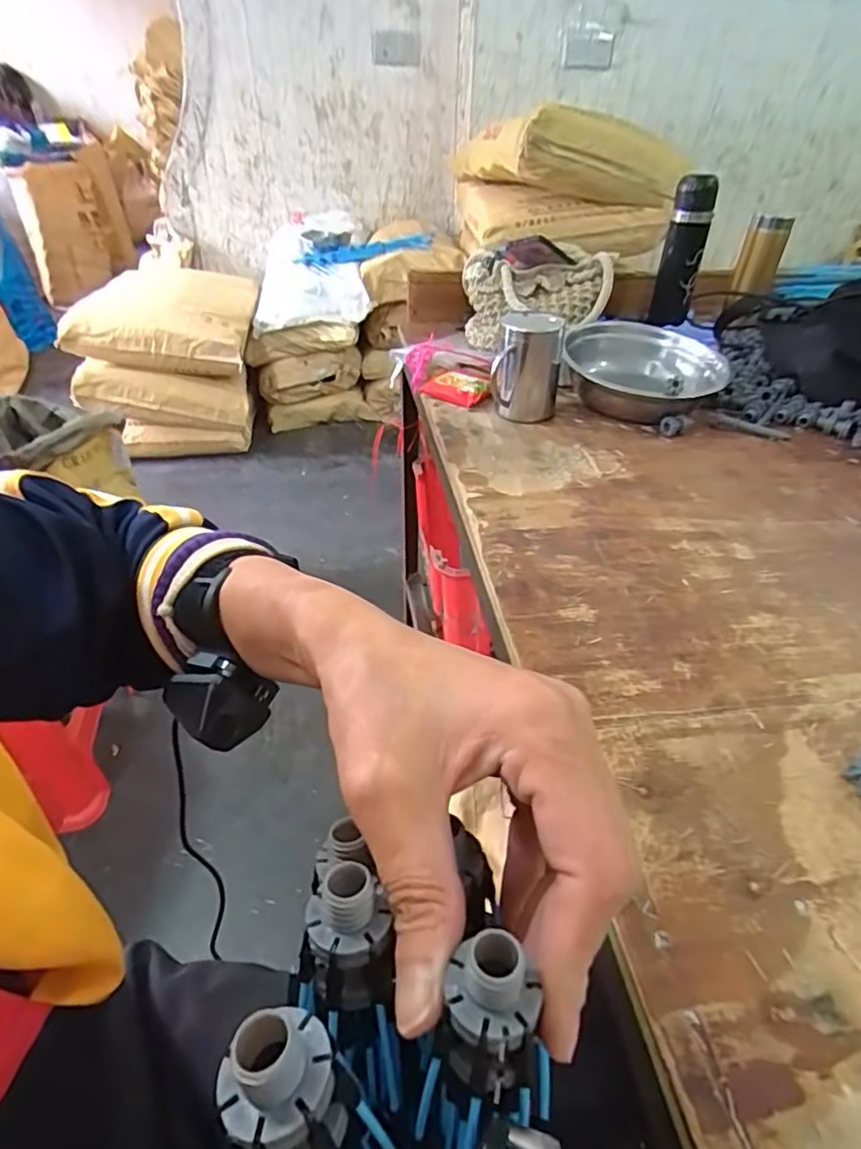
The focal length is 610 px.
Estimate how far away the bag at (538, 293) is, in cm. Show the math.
Endpoints: (462, 286), (613, 286)
Actual size ≈ 24.1 cm
Size in the image = 613 − 462 = 151 px
Depth = focal length × actual size / size in the image = 610 × 24.1 / 151 = 97.4 cm
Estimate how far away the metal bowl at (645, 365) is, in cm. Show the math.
Endpoints: (563, 344), (729, 381)
Actual size ≈ 23.0 cm
Size in the image = √((729 − 563)² + (381 − 344)²) = 170 px
Depth = focal length × actual size / size in the image = 610 × 23.0 / 170 = 82.5 cm
